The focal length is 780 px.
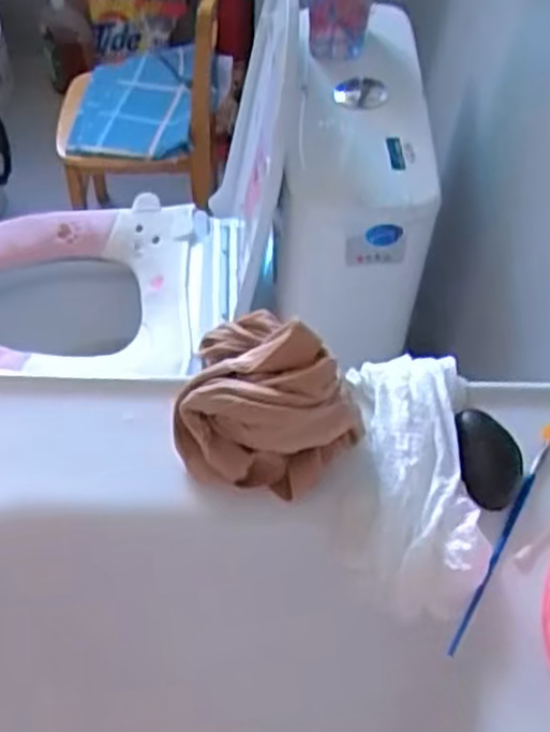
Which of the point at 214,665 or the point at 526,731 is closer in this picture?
the point at 526,731

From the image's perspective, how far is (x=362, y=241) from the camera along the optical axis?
0.789 metres

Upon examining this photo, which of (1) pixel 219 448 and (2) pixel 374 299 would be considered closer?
(1) pixel 219 448

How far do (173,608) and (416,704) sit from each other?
0.149 m

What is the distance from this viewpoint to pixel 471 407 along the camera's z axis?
50.1 cm

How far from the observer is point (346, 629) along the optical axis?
45.5 cm

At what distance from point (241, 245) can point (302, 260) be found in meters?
0.349

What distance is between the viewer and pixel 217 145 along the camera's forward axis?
187.2cm

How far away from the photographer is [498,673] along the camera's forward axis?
0.437 metres

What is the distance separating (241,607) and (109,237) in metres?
0.884

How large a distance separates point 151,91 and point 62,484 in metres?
1.289

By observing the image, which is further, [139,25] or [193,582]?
[139,25]

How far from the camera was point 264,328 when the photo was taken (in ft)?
1.580

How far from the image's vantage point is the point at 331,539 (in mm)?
455

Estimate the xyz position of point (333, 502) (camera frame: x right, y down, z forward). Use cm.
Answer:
(3.4, 8.0, 46.4)

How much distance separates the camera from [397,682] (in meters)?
0.451

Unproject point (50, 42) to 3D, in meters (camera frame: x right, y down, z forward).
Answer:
(-0.600, -0.867, 2.033)

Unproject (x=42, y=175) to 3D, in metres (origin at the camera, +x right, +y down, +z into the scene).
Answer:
(-0.546, -0.448, 1.780)

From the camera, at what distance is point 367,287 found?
2.755 ft

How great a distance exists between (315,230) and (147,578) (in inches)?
17.31

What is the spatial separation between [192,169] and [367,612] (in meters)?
1.237

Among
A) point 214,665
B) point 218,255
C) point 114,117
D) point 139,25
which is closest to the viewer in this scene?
point 214,665

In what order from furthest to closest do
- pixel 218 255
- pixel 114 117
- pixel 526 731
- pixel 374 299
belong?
pixel 114 117, pixel 218 255, pixel 374 299, pixel 526 731
